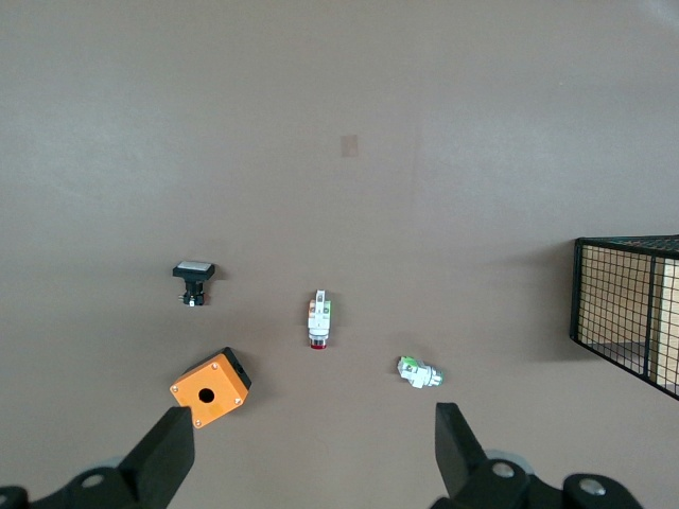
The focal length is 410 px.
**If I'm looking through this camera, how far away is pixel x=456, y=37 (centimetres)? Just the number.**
56.1

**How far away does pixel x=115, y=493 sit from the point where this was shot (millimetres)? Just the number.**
98

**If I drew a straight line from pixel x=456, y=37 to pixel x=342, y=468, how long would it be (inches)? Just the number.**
26.0

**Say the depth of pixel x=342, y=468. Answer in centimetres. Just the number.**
64.7

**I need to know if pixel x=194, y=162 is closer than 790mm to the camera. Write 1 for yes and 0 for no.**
1

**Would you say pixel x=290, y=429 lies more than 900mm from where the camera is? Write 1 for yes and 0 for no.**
0

